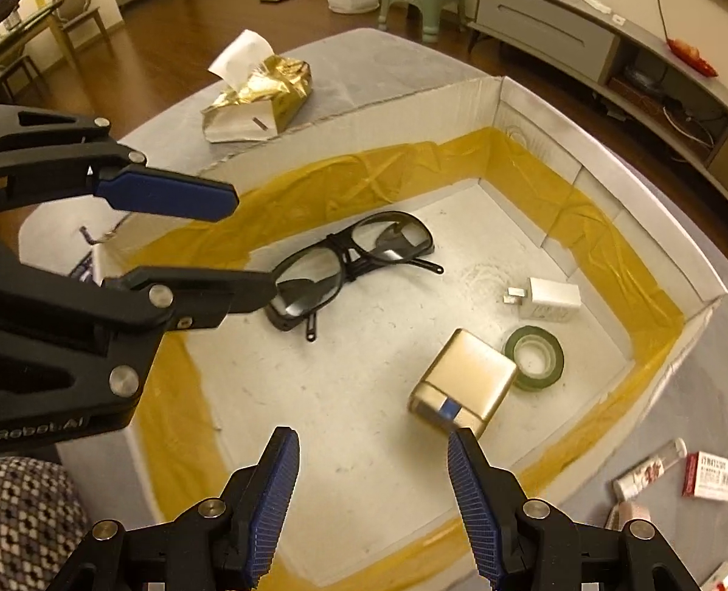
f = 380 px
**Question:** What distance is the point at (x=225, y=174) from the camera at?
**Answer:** ~20.1 centimetres

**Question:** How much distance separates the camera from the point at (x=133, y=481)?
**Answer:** ~22.0 centimetres

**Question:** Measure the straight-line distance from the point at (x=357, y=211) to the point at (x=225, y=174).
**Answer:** ~11.7 centimetres

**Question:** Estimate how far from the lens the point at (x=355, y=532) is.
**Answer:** ~20.3 centimetres

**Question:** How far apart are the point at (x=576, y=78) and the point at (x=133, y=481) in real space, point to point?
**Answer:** ~168.3 centimetres

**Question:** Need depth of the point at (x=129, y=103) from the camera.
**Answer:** ~149.9 centimetres

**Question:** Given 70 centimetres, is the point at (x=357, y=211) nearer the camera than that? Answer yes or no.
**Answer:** yes

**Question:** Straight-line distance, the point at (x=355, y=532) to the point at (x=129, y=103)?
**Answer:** ~214.1 centimetres

